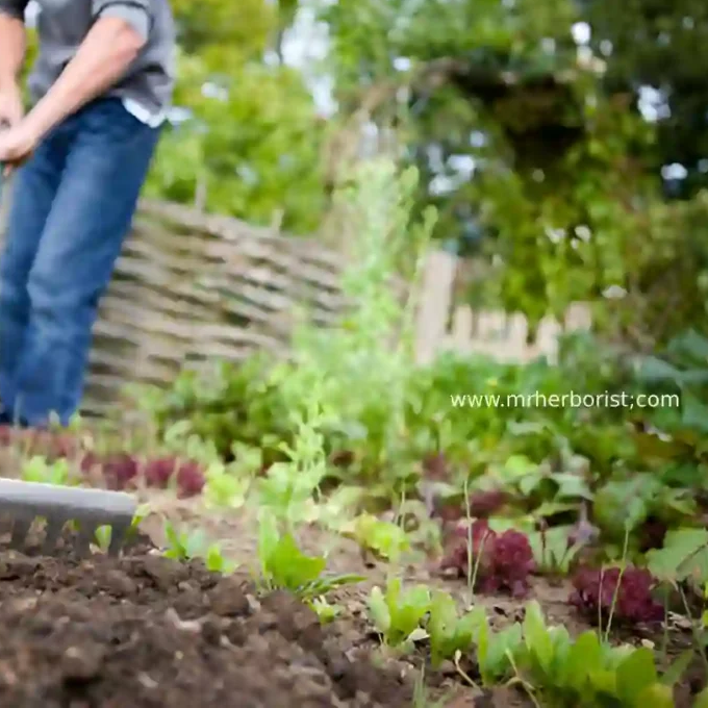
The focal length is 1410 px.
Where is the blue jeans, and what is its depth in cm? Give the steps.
Location: (66, 255)
Edge pixels: (18, 425), (107, 98)
Span in pixels = sqrt((107 - 18)**2 + (425 - 98)**2) = 339 px
Physical span ~ 88.0 cm
Depth = focal length * physical span / span in pixels = 1410 * 88.0 / 339 = 366.0 cm
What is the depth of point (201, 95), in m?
5.21
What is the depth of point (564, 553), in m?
2.74
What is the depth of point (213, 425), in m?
3.77
